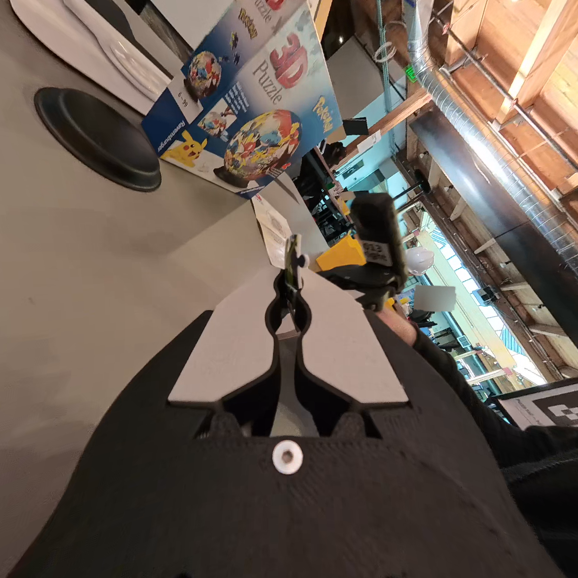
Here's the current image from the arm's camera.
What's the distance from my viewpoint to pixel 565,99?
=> 2.732 m
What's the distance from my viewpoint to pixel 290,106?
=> 0.286 m
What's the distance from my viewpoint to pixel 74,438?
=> 0.101 m
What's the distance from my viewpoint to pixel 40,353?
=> 0.105 m
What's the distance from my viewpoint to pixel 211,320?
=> 0.089 m
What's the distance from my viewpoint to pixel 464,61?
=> 3.350 m
